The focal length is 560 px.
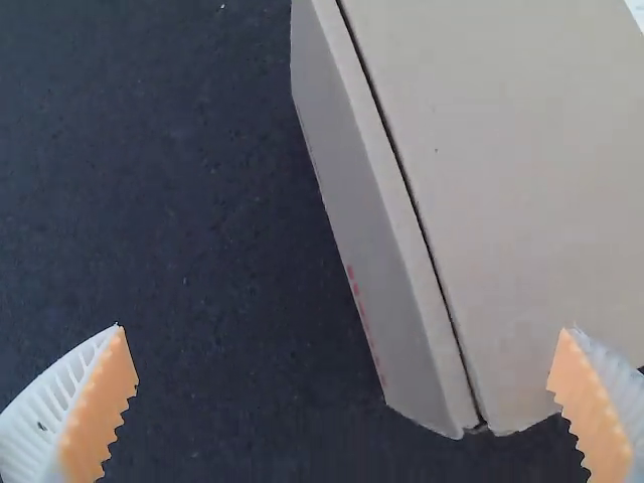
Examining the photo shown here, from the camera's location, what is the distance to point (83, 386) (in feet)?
0.327

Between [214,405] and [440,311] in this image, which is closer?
[440,311]

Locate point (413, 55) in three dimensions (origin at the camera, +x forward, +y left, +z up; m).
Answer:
(0.123, -0.015, 0.046)

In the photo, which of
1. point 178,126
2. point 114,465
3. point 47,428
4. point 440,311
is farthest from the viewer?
point 178,126

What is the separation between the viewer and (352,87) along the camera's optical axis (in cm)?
12.1

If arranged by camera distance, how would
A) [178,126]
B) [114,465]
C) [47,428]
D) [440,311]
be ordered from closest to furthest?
[47,428] < [440,311] < [114,465] < [178,126]

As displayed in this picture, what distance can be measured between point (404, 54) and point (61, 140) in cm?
15.7

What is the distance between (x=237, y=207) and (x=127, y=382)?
100 mm

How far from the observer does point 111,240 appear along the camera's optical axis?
20.0 cm

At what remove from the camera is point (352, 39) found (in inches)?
4.82

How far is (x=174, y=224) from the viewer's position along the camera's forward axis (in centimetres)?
20.4

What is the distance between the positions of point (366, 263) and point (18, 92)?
0.181 m

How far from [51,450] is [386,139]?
96mm

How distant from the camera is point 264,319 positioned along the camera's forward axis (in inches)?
7.99

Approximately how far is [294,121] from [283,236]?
0.154ft

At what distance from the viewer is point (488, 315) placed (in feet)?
0.391

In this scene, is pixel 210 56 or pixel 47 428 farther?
pixel 210 56

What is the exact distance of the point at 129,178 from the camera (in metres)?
0.204

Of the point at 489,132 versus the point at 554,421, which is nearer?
the point at 489,132

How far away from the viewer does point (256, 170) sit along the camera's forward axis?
211 millimetres

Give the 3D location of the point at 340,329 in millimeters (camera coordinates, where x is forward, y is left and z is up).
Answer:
(206, 2, -29)

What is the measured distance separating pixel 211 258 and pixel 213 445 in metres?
0.071

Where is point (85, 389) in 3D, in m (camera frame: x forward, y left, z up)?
(0.099, 0.054, -0.028)
